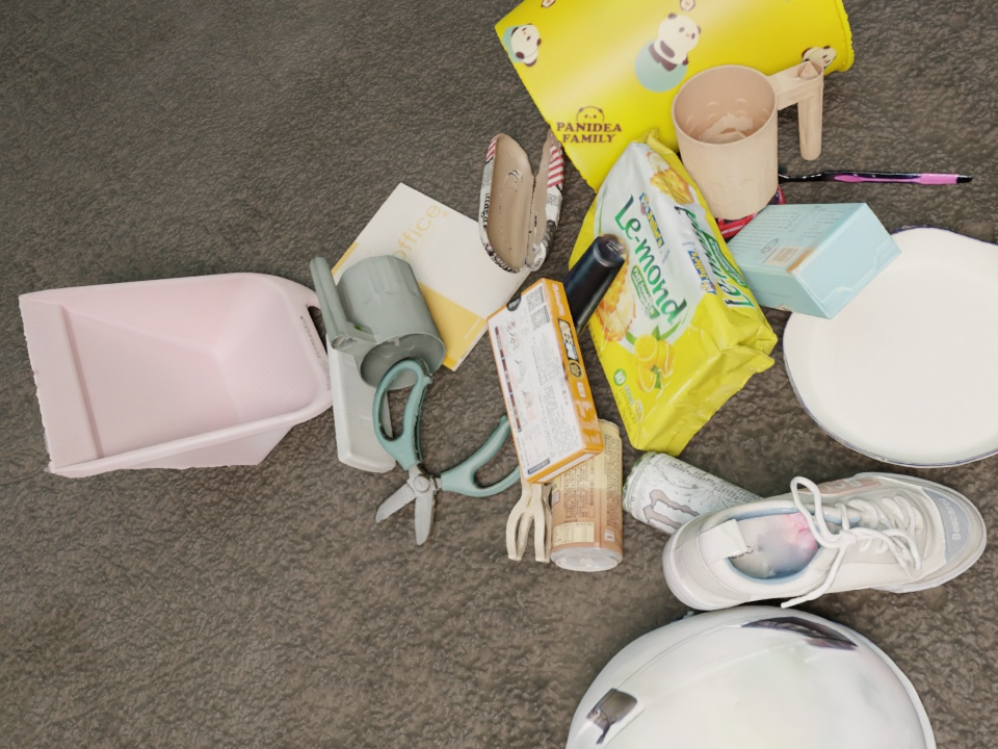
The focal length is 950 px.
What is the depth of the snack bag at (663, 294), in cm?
79.8
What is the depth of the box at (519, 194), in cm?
93.0
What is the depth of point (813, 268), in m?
0.737
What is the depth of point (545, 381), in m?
0.766
